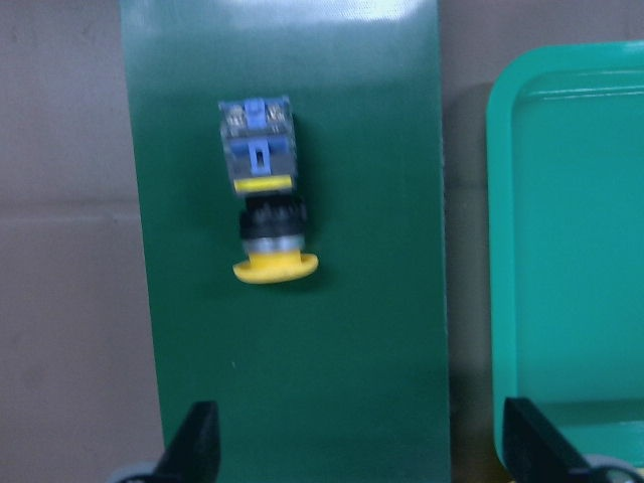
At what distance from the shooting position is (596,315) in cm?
30.4

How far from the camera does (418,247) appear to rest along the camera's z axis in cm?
22.9

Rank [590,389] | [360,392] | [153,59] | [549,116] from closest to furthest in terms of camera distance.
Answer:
[153,59] → [360,392] → [549,116] → [590,389]

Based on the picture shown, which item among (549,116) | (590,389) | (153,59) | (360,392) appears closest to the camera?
(153,59)

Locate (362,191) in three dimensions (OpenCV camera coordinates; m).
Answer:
(0.017, -0.023, 0.225)

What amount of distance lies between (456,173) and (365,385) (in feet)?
0.470

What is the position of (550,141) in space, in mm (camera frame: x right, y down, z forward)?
(139, -60, 290)

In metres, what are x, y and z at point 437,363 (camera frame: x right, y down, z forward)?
(0.056, 0.064, 0.237)

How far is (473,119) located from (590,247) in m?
0.112

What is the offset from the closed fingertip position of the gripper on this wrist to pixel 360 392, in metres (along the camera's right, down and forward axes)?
(0.006, 0.019, 0.079)

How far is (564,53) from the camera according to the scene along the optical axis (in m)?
0.253

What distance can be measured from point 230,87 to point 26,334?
0.226 metres

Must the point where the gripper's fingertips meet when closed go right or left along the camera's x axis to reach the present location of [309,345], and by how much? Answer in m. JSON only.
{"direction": "left", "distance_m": 0.020}

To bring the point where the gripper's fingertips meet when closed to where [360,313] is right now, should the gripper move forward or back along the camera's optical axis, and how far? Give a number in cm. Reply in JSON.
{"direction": "forward", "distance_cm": 7.3}

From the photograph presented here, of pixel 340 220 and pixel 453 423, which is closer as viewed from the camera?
pixel 340 220

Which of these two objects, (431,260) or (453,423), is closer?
(431,260)

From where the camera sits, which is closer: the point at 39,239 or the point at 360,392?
the point at 360,392

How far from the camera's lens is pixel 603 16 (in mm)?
282

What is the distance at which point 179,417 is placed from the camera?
0.780ft

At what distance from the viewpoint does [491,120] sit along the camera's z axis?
0.262 metres

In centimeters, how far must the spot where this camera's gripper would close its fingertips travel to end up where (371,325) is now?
7.7

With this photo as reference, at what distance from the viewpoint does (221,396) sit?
0.778ft

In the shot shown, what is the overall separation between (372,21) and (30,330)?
288 mm

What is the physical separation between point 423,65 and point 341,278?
0.355ft

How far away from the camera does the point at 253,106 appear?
0.200 meters

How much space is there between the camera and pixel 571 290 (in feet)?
0.992

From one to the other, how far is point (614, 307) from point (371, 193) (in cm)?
19.5
